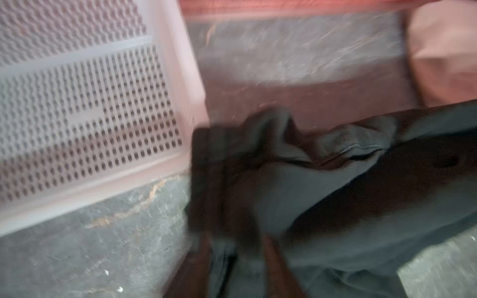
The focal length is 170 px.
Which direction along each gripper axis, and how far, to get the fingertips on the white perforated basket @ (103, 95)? 21.0cm to the left, 3.7cm up, 21.6cm forward.
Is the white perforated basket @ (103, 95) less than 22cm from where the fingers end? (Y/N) N.
